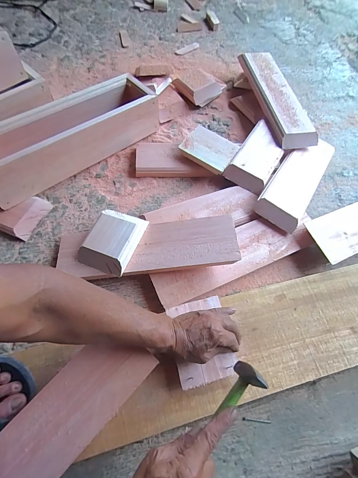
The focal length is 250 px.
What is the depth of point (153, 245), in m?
0.53
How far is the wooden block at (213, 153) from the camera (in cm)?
69.0
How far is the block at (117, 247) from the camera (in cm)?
53.4
